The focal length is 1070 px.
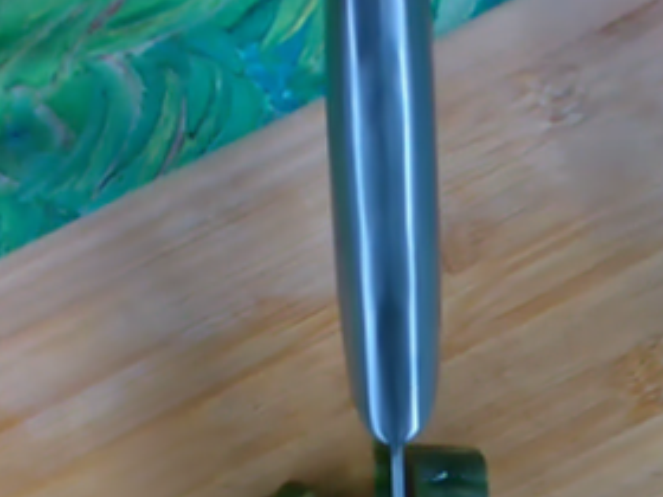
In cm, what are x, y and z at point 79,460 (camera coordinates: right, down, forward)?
(-6.8, 5.7, 29.4)

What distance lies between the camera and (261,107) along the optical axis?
30.3 centimetres

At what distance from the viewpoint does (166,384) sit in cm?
29.2

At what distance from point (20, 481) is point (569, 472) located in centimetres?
14.9

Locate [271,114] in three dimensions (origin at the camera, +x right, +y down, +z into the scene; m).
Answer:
(-0.017, -0.037, 0.303)

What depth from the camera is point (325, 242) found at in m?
0.289

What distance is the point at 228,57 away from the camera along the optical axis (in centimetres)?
30.5

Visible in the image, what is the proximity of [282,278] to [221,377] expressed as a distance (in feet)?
0.104

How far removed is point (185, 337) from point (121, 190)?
4.8cm

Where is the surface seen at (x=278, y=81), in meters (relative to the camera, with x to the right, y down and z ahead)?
(-0.015, -0.047, 0.303)

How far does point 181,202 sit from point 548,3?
0.365 feet

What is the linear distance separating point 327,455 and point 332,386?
0.019 metres

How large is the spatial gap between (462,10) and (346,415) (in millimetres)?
116

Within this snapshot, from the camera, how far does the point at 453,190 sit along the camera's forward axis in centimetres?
28.6

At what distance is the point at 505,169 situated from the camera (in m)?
0.286

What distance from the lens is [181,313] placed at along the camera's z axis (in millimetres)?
291

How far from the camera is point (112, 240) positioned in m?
0.291

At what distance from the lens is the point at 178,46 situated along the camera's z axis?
305 mm

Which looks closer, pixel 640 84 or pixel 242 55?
pixel 640 84
